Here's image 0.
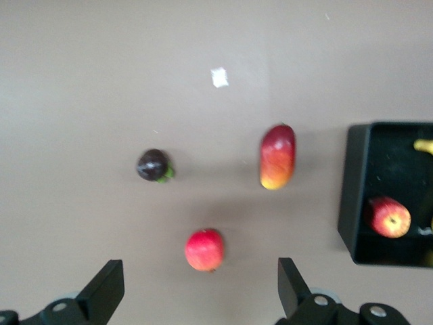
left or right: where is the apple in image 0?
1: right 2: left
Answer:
1
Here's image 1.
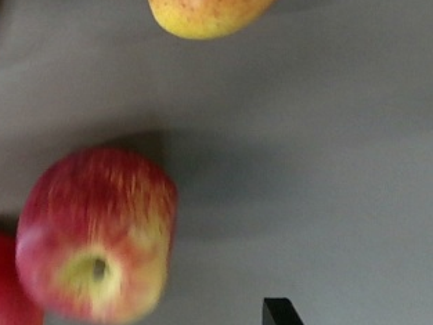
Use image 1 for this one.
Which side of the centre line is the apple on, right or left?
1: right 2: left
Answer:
2
